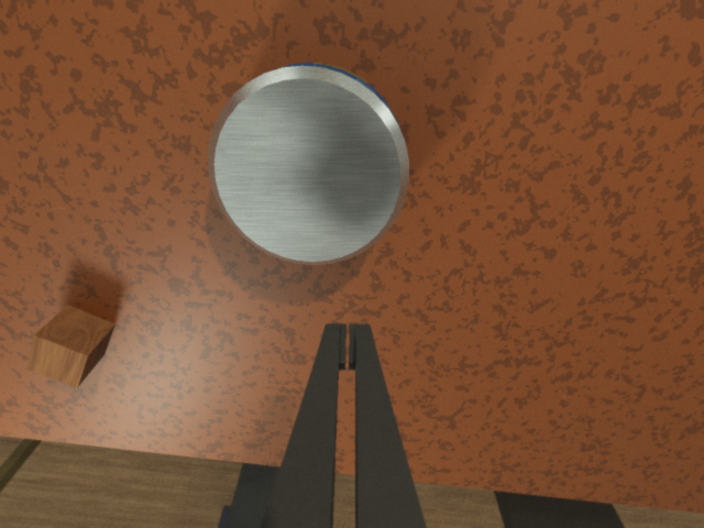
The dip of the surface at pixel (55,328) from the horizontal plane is 90°.
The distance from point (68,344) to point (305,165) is 17.4 centimetres.
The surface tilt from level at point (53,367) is 0°.
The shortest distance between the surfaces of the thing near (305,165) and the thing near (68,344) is 12.3 centimetres.
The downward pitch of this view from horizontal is 61°.
